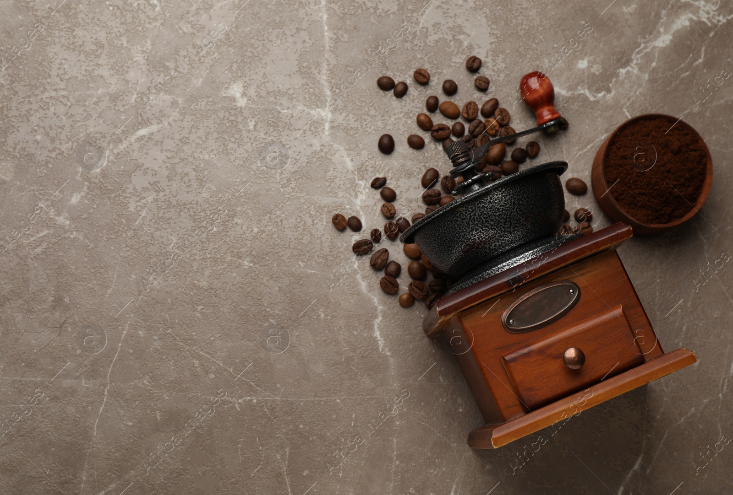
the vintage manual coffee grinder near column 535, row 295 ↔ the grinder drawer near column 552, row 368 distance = 42 mm
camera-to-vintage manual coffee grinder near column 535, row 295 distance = 367 mm
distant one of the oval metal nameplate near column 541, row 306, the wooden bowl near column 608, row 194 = The wooden bowl
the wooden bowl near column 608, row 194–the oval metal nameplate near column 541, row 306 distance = 114 mm
